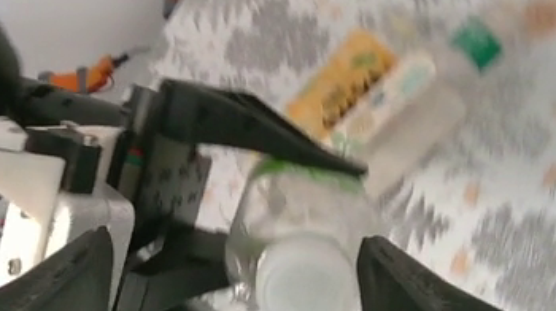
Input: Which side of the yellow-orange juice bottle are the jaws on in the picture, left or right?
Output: left
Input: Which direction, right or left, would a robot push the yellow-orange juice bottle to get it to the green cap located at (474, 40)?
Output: right
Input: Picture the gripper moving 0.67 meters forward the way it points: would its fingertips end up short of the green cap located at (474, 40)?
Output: nope
